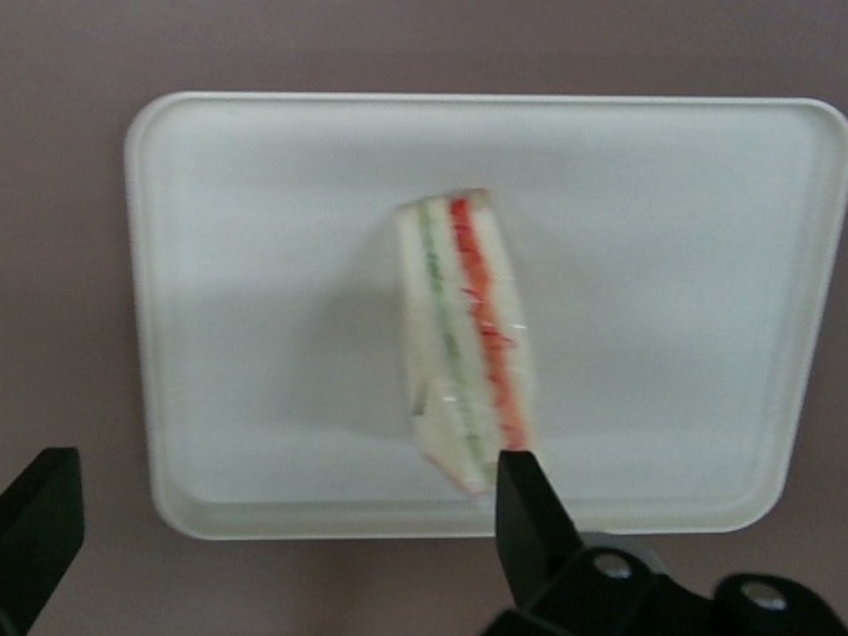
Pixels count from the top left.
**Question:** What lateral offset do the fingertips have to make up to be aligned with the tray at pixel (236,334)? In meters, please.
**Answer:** left: 0.049 metres

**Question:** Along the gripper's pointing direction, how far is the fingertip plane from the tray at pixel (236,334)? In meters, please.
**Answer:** 0.228 metres

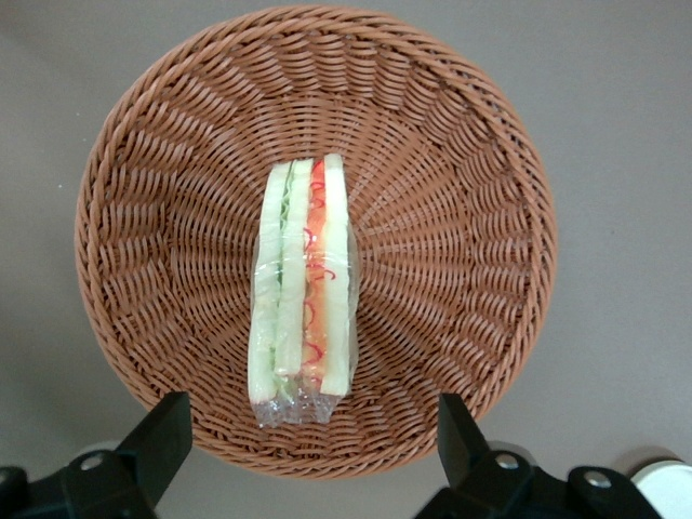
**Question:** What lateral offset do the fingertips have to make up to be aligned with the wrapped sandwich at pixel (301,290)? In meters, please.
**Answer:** left: 0.011 metres

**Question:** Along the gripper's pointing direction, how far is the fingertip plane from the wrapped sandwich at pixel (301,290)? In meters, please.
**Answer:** 0.052 metres

